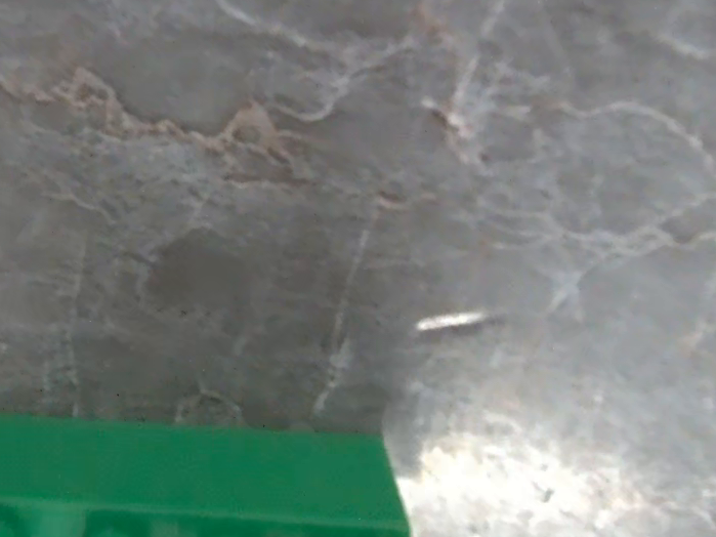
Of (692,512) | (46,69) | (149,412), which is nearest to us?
(46,69)

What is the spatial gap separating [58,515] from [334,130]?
0.198 feet

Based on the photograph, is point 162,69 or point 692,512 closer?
point 162,69

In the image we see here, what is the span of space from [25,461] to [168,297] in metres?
0.029

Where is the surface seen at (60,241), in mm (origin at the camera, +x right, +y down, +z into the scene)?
(-43, -3, 94)

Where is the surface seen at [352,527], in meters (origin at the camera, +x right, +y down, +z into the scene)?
(-0.002, 0.031, 0.094)

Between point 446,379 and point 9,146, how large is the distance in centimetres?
7.2

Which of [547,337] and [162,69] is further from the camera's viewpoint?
[547,337]

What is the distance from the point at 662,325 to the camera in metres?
0.114

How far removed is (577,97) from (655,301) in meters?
0.031

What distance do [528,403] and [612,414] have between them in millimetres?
13

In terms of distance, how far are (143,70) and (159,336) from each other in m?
0.038

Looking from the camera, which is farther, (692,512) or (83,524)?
(692,512)

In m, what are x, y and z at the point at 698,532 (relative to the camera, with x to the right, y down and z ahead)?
(0.050, 0.038, 0.129)

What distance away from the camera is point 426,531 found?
0.398ft

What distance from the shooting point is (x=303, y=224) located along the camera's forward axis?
0.326 ft

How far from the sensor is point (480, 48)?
0.311ft

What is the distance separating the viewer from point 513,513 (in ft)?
0.402

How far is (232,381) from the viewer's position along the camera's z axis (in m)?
0.106

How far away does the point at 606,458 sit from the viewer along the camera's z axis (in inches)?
4.77

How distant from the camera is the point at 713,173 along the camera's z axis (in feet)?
0.350

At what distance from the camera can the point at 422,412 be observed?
0.113 metres

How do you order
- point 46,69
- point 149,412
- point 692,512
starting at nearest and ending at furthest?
point 46,69 → point 149,412 → point 692,512
